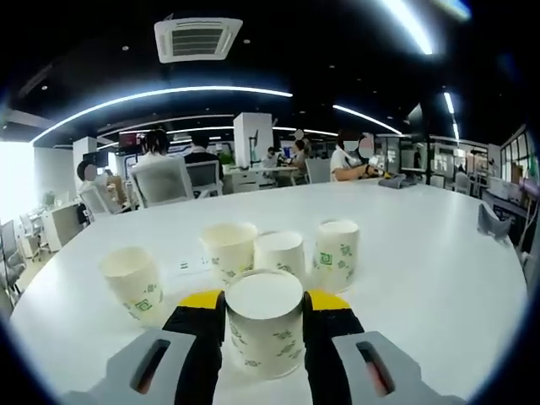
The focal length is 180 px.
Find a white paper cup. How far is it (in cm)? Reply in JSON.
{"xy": [278, 249], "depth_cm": 16.9}
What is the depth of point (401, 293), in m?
0.179
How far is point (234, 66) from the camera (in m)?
2.353
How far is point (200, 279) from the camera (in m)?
0.250
